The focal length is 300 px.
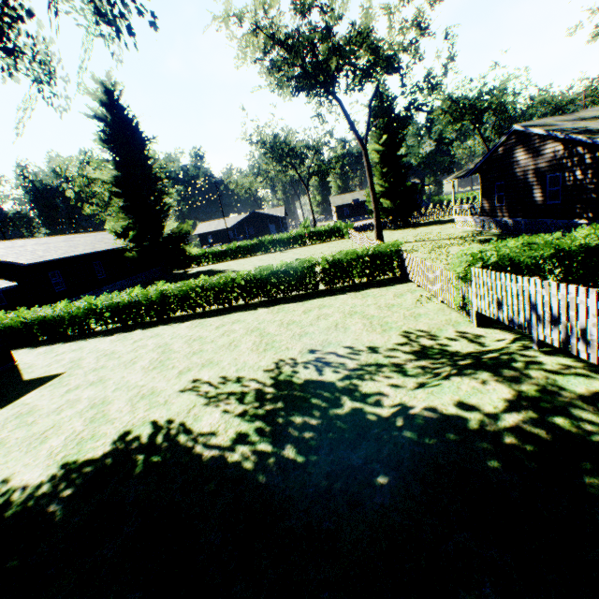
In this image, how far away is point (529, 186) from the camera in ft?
60.8

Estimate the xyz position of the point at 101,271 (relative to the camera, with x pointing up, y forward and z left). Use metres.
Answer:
(2.91, 31.52, 20.83)

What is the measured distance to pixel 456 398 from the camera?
549cm

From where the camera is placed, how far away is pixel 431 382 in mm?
6418

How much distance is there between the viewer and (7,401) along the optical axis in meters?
10.2

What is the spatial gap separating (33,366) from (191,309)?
7089 millimetres

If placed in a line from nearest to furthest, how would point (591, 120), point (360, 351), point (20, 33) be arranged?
point (360, 351), point (20, 33), point (591, 120)

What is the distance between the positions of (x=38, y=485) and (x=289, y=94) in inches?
1066

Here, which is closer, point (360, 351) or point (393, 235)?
point (360, 351)

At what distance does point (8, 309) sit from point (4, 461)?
21.4 m

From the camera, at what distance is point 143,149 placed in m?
30.6

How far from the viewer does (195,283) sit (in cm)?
1598

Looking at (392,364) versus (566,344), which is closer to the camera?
(566,344)

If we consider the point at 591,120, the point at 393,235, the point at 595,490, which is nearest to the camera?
the point at 595,490

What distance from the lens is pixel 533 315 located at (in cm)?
611

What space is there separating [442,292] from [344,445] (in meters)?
7.42

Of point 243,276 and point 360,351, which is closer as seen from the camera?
point 360,351

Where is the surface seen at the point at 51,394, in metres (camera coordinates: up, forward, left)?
(-3.18, 10.04, 8.30)

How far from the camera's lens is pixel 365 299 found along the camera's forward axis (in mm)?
13328

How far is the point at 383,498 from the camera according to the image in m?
3.92

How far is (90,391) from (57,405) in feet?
2.85

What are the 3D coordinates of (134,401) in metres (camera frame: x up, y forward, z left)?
(-2.89, 8.52, 4.70)

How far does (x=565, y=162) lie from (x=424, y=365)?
53.3 ft
